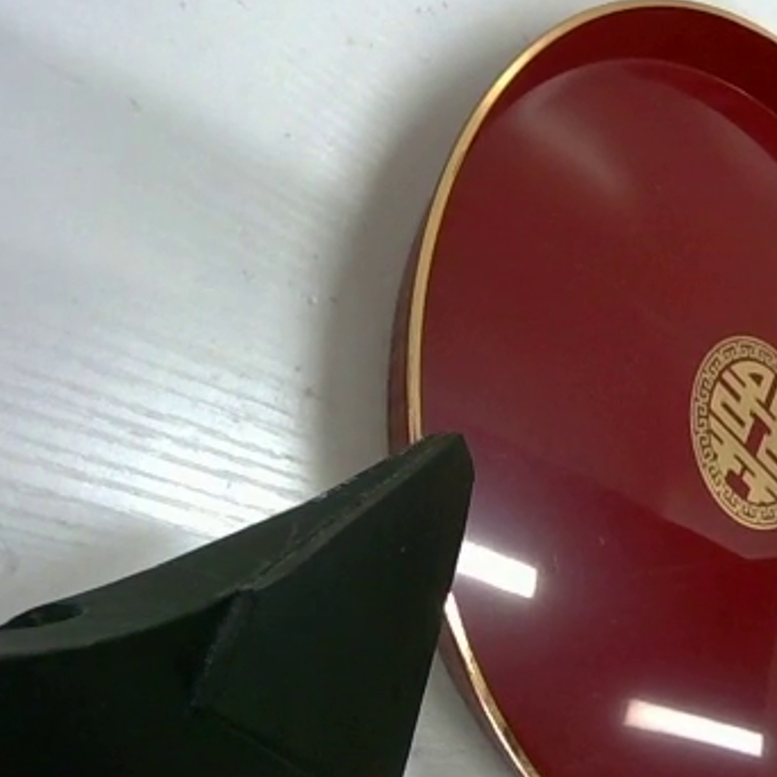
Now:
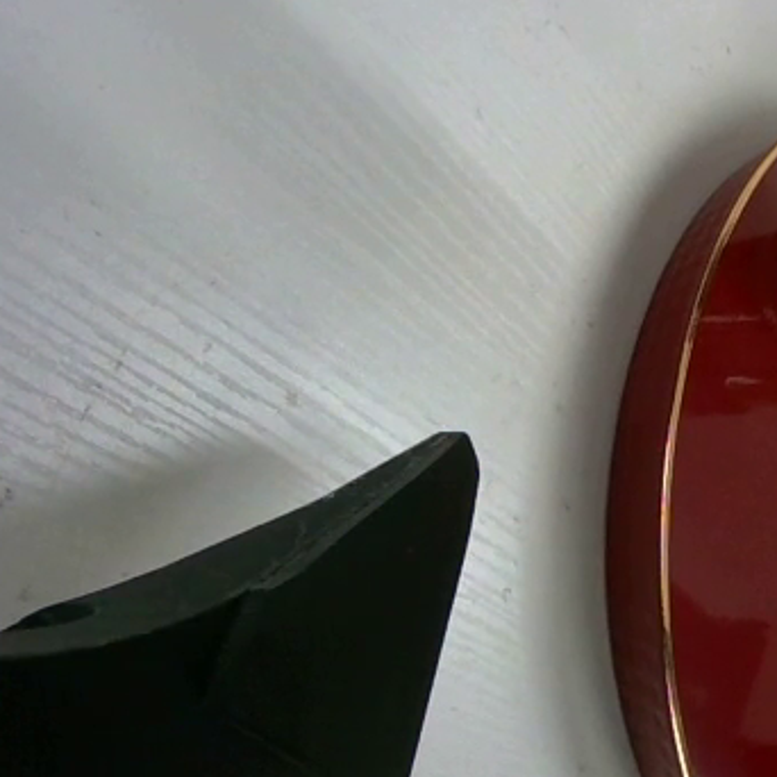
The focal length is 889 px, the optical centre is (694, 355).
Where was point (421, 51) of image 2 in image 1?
[37, 48]
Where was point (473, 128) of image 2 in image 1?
[129, 119]
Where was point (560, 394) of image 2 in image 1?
[304, 375]
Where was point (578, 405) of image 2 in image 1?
[331, 383]
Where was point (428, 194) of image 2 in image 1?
[80, 198]
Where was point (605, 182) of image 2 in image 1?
[322, 147]
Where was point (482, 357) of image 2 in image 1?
[191, 355]
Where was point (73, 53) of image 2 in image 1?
out of view
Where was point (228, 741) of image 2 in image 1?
on the gripper
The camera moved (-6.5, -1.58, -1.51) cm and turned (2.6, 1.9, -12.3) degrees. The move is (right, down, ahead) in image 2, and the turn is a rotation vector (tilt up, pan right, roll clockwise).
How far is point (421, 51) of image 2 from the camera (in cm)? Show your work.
Match in image 1: (37, 48)
Lens distortion: too large to triangulate
Depth by eye ≈ 19.4 cm
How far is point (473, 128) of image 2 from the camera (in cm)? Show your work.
Match in image 1: (129, 119)
Lens distortion: too large to triangulate
Depth by eye ≈ 20.4 cm
